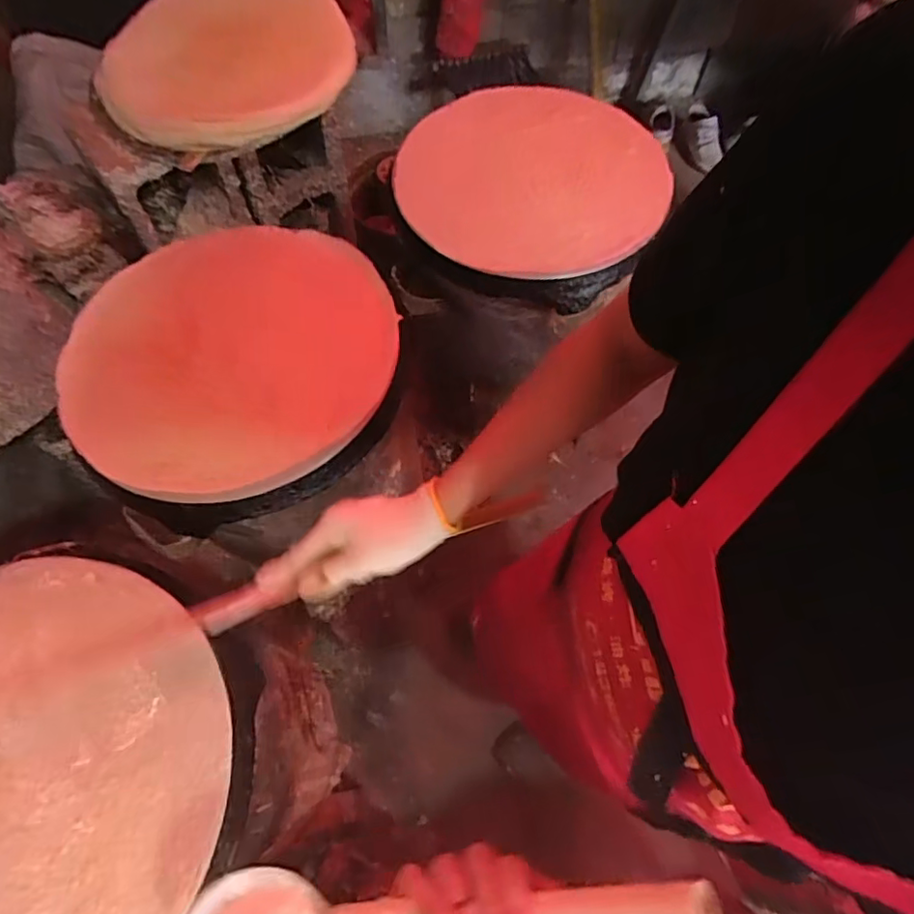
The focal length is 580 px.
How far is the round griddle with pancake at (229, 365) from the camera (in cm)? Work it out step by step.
Endpoints: (56, 362), (399, 360)
Actual size ≈ 38.6 cm
Size in pixels = √((399 − 56)² + (362 − 360)²) = 343 px
Depth = focal length × actual size ÷ size in pixels = 580 × 38.6 ÷ 343 = 65.3 cm
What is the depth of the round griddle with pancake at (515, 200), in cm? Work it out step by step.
Endpoints: (391, 197), (672, 197)
Actual size ≈ 38.7 cm
Size in pixels = 672 − 391 = 281 px
Depth = focal length × actual size ÷ size in pixels = 580 × 38.7 ÷ 281 = 79.9 cm
